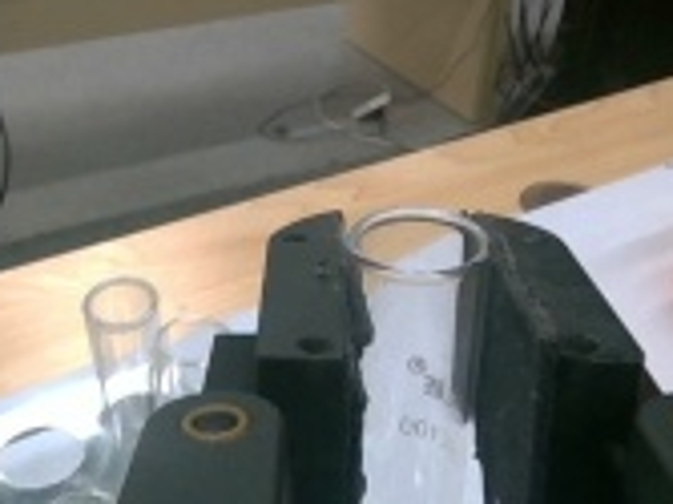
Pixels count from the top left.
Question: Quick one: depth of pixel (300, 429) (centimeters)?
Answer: Approx. 8.2 cm

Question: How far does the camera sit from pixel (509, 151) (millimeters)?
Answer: Approx. 516 mm

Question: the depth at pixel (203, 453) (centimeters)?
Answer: Approx. 6.9 cm

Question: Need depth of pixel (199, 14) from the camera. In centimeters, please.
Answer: Approx. 156.6 cm

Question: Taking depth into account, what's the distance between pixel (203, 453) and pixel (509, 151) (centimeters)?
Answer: Approx. 46.6 cm

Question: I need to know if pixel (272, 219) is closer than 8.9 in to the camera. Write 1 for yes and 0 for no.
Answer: 0

